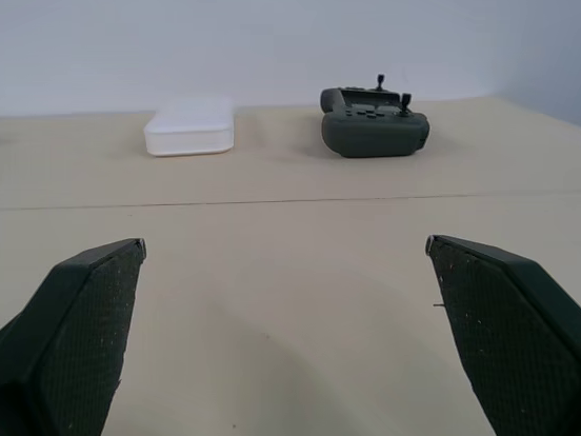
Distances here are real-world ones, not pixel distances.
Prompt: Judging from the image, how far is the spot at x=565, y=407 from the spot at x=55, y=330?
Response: Roughly 7.4cm in a straight line.

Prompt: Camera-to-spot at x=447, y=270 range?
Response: That's 9.5cm.

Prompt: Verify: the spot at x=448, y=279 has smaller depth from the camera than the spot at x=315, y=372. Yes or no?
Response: yes

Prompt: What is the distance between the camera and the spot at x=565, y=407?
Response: 6.0cm from the camera.

